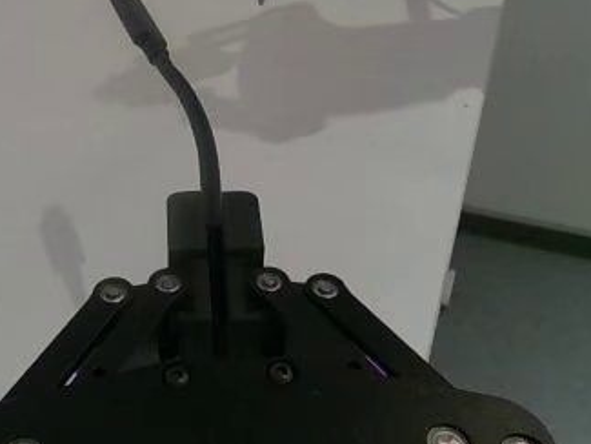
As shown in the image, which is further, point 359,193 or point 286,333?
point 359,193

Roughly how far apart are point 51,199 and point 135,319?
21.0cm

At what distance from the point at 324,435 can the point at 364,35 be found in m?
0.304

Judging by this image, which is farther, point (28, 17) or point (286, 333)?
point (28, 17)

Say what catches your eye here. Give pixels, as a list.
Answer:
- cord (200, 131)

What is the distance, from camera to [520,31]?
3.674 feet

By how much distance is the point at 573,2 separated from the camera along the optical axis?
1059mm

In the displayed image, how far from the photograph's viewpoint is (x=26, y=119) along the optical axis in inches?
14.33

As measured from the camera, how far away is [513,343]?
4.386ft

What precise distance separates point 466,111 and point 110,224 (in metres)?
0.172

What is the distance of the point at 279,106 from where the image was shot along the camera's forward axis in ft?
1.157

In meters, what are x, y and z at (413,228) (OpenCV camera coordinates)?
(0.047, 0.002, 0.305)

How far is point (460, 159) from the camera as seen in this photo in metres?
0.325

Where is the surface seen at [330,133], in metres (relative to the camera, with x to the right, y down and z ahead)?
(0.015, -0.042, 0.339)

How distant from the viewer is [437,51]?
0.368 metres

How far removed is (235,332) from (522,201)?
1.302 meters

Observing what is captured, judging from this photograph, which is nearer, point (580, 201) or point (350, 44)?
point (350, 44)

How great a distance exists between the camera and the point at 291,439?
106mm
